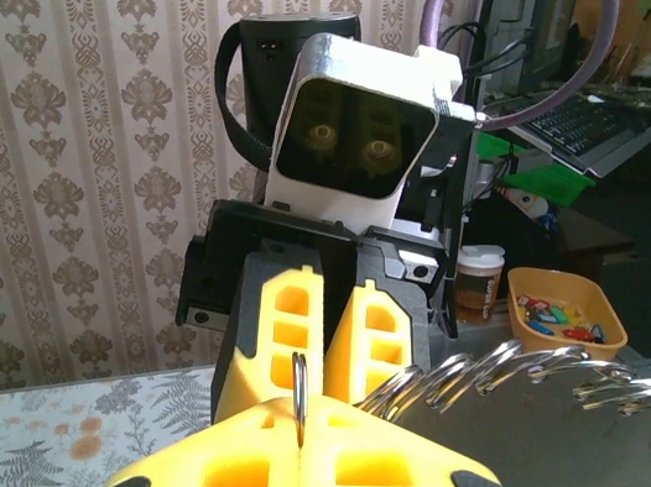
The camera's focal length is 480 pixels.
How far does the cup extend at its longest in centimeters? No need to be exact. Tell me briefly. 14 centimetres.
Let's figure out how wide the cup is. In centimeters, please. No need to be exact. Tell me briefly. Approximately 7 centimetres.
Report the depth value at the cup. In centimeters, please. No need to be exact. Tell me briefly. I'd estimate 86 centimetres.
